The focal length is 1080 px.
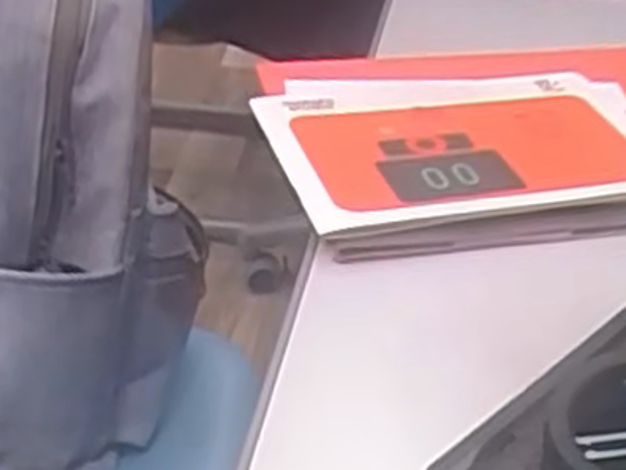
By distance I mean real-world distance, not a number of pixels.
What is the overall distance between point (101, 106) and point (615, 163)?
303 mm

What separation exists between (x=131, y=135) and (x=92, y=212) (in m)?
0.06

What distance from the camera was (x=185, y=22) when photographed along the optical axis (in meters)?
1.34

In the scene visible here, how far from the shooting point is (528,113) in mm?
630

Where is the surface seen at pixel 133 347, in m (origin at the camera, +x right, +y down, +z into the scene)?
(-0.121, 0.077, 0.763)

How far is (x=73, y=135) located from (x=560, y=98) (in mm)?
291

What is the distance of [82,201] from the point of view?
27.53 inches

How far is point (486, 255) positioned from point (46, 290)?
28.8 cm

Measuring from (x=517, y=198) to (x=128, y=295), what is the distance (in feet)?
0.97

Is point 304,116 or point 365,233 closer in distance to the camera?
point 365,233

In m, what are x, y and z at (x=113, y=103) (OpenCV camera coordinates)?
(-0.116, -0.077, 0.670)

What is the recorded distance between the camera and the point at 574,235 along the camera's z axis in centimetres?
53.6

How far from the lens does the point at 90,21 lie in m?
0.67

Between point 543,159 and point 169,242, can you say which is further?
point 169,242

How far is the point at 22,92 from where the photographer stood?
2.145 ft

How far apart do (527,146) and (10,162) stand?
12.13 inches

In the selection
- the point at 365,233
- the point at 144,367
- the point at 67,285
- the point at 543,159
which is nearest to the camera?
the point at 365,233

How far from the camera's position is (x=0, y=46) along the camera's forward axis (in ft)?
2.13

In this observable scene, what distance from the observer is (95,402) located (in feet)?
2.34

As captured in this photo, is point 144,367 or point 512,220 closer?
point 512,220

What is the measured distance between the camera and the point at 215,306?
1.39 m

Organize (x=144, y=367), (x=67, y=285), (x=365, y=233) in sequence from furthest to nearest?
(x=144, y=367), (x=67, y=285), (x=365, y=233)

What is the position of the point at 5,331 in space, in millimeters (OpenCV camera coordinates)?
(-182, 59, 682)
